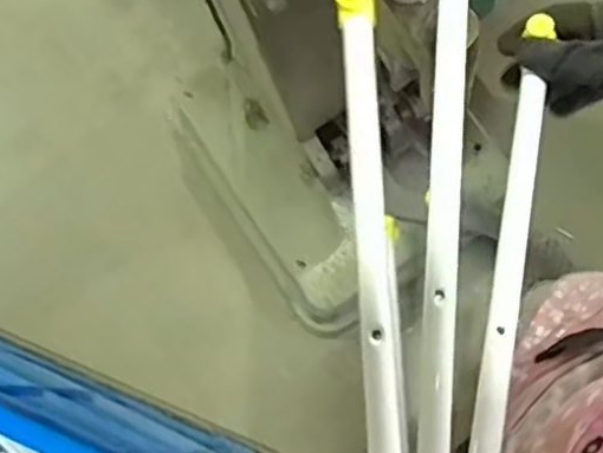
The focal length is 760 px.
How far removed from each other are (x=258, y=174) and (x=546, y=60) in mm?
982

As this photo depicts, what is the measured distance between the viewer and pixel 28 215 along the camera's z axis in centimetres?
158.0

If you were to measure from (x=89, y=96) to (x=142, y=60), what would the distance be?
0.414 feet

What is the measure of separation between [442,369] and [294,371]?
3.386ft

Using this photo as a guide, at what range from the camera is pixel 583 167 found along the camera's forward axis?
179.7cm

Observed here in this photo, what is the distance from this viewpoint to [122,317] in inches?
59.65

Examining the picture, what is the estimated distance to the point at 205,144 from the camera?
1.46 metres

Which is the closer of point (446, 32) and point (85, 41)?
point (446, 32)

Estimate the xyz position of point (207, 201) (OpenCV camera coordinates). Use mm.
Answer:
(-172, -47, 1492)

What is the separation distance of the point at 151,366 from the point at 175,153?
15.81 inches

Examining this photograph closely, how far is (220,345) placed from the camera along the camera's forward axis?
1.48 m

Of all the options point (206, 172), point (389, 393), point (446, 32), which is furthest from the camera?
point (206, 172)

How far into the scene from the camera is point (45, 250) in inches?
60.87

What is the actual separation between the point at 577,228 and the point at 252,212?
88.8cm

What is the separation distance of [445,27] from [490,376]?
0.20 metres

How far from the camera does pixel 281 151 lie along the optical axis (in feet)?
4.48

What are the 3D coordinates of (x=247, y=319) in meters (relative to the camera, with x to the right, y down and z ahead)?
(-0.097, 0.177, 1.480)

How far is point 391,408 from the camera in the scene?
380 mm

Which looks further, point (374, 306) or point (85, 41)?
point (85, 41)

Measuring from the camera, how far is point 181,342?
4.910 feet

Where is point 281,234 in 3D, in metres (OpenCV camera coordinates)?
(-0.031, 0.015, 1.412)

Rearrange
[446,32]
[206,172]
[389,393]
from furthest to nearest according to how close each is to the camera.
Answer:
1. [206,172]
2. [446,32]
3. [389,393]

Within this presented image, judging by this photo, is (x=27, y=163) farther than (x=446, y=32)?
Yes
